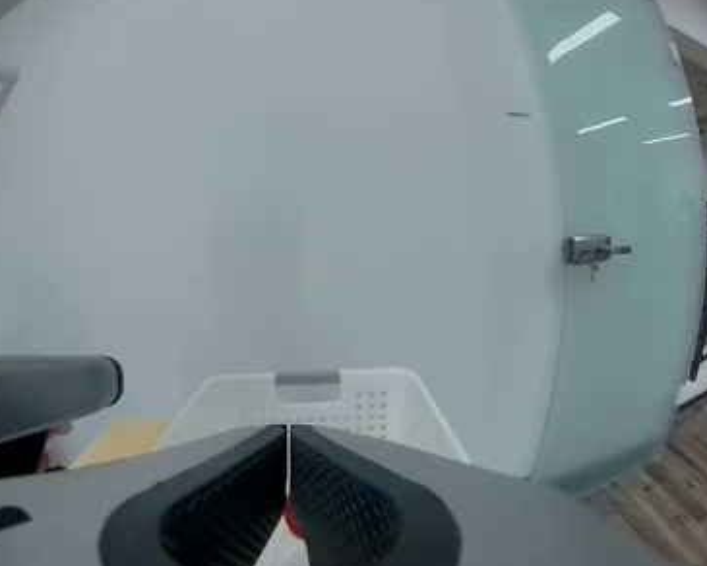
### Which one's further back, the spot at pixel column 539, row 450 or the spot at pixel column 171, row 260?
the spot at pixel column 539, row 450

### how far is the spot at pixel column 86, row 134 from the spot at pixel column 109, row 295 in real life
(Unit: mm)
approx. 581mm

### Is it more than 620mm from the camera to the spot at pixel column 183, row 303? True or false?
true

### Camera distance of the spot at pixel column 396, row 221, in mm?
approx. 821mm

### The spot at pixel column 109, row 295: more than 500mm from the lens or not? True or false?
true

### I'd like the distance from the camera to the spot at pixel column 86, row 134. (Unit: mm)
approx. 672mm

